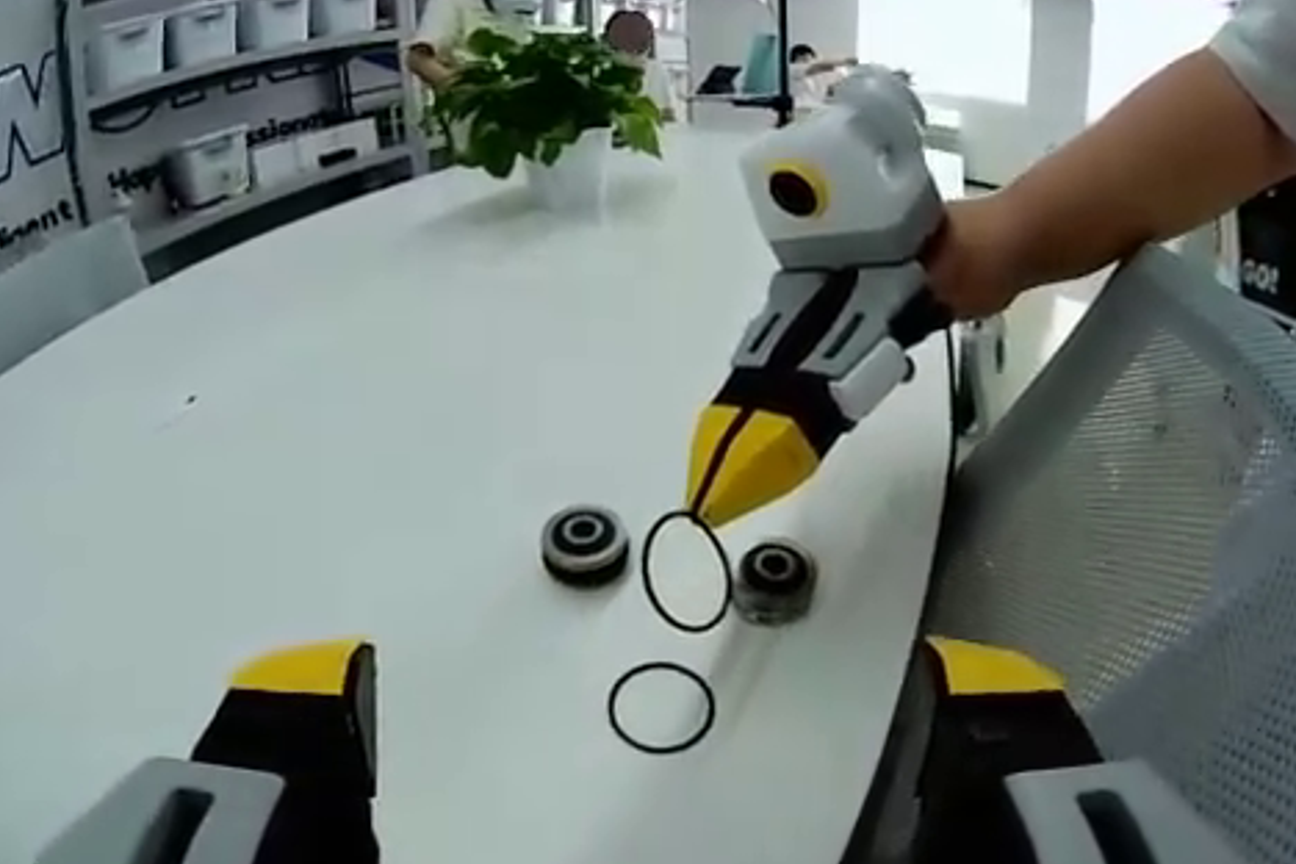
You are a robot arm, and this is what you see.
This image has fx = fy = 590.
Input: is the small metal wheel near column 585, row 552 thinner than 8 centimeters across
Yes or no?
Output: Yes.
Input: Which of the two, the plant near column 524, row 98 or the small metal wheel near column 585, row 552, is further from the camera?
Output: The plant.
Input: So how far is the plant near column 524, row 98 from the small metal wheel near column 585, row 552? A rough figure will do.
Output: 74 centimeters.
